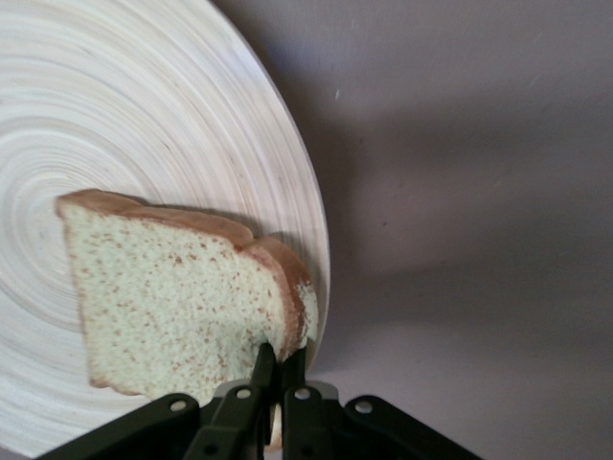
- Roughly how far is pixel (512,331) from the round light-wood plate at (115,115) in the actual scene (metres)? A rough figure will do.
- 0.24 metres
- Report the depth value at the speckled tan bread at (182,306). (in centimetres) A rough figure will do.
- 17 centimetres
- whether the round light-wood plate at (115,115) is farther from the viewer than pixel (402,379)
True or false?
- false
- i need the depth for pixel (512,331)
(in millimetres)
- 205 millimetres
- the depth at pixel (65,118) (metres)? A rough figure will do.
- 0.18 metres
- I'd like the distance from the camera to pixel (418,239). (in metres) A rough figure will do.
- 0.19 metres
